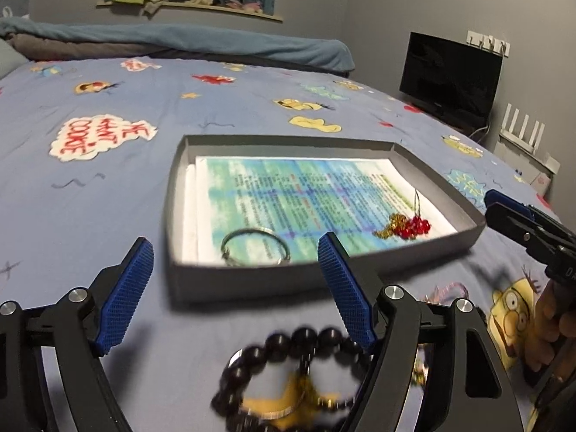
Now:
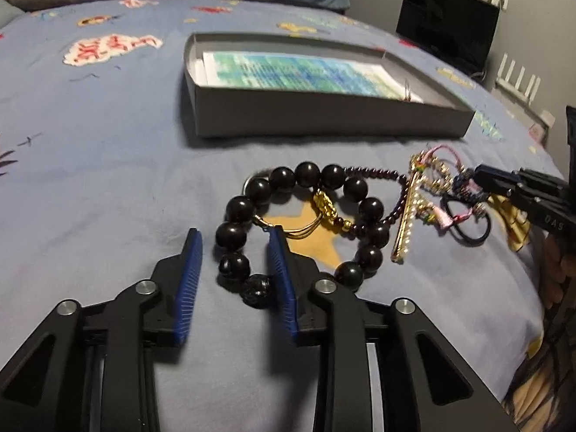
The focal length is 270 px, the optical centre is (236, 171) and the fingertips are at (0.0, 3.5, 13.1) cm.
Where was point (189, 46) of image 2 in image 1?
[180, 151]
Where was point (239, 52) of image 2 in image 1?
[235, 157]
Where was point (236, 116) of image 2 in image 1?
[220, 287]
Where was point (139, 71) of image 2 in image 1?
[124, 182]
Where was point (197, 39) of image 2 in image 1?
[189, 142]
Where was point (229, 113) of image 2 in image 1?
[213, 285]
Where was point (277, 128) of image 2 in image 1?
[266, 290]
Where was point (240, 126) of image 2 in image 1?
[224, 292]
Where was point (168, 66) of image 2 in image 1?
[155, 175]
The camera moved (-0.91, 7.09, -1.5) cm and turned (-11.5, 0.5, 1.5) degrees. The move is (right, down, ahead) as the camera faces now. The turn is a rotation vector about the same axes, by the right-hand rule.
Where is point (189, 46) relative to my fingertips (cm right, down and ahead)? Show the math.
Match in image 1: (180, 151)
Lens distortion: too large to triangulate
Depth by eye ≈ 26.3 cm
Right of the camera ≈ -5.1 cm
Down from the camera ≈ -13.3 cm
Offset = (right, down, depth) − fingertips = (-5.1, -13.3, 26.3) − (0.0, 3.5, 13.1) = (-5.1, -16.8, 13.2) cm
Between the fingers? no
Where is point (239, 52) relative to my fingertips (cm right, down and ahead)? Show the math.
Match in image 1: (235, 157)
Lens distortion: too large to triangulate
Depth by eye ≈ 31.7 cm
Right of the camera ≈ 0.3 cm
Down from the camera ≈ -15.0 cm
Offset = (right, down, depth) − fingertips = (0.3, -15.0, 31.7) − (0.0, 3.5, 13.1) = (0.3, -18.5, 18.6) cm
Between the fingers? no
